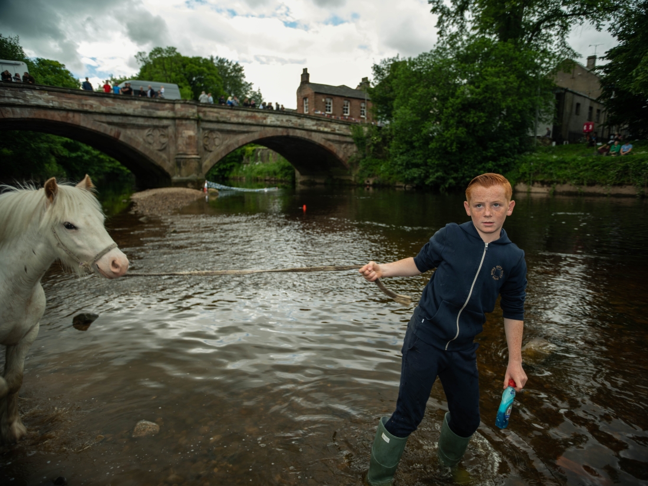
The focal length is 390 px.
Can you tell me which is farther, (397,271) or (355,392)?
(355,392)

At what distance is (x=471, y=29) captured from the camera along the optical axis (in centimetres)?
3218

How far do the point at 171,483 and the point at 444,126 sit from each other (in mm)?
31542

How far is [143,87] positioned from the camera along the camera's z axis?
3551 centimetres

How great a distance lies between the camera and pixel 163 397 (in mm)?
3431

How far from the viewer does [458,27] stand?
34491mm

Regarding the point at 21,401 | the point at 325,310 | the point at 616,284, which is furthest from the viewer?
the point at 616,284

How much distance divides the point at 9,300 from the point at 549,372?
4.62 meters

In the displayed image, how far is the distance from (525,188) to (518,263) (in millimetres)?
29832

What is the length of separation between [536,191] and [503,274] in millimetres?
29368

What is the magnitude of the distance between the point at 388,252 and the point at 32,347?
23.1ft

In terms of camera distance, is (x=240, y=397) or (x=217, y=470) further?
(x=240, y=397)

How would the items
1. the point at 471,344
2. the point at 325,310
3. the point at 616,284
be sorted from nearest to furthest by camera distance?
the point at 471,344
the point at 325,310
the point at 616,284

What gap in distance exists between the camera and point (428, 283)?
246 cm

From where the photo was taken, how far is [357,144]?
42372mm

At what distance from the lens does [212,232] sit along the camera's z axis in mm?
12292

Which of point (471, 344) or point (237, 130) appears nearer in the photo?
point (471, 344)

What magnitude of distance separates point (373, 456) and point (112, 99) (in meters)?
29.7

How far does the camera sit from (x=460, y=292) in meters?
2.23

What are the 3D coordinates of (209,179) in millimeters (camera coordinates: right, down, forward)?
(-18111, -10129, 61671)

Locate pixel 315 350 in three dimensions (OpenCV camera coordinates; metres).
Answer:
(-0.09, 1.19, 4.33)

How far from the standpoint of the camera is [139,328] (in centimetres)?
494

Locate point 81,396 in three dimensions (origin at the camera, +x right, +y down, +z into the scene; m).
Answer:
(-2.14, 1.35, 3.43)
